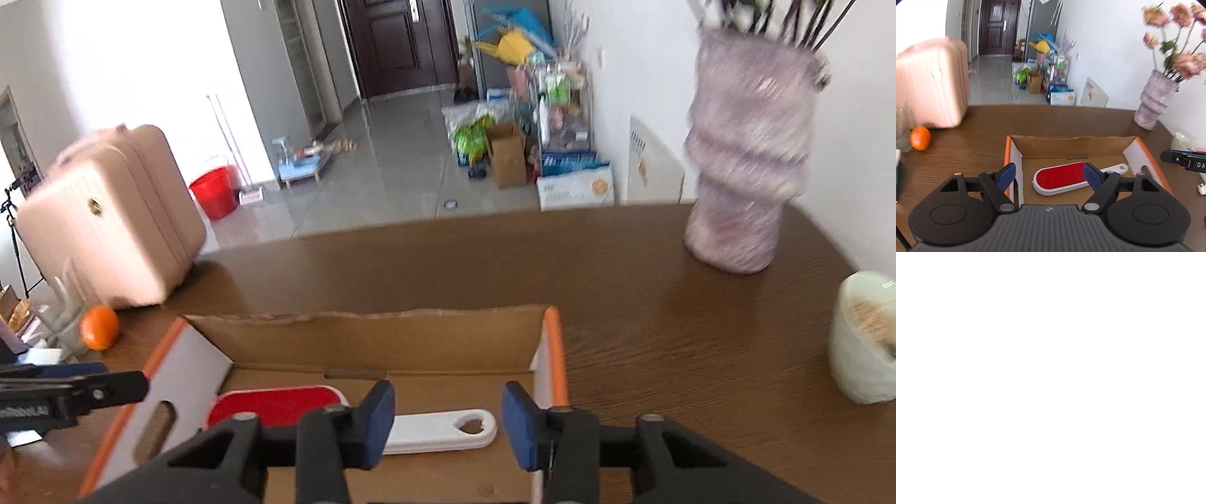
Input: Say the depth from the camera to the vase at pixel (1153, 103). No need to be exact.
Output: 17 inches
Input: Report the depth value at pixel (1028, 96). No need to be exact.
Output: 83 inches
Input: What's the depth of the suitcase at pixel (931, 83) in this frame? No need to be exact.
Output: 9 inches
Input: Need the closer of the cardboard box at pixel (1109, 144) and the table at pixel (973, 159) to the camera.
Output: the table
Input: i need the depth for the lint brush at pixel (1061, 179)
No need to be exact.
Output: 10 inches
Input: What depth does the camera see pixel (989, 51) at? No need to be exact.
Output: 144 inches
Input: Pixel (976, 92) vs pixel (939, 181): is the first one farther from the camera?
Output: yes
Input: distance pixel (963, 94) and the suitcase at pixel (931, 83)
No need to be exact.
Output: 4 inches
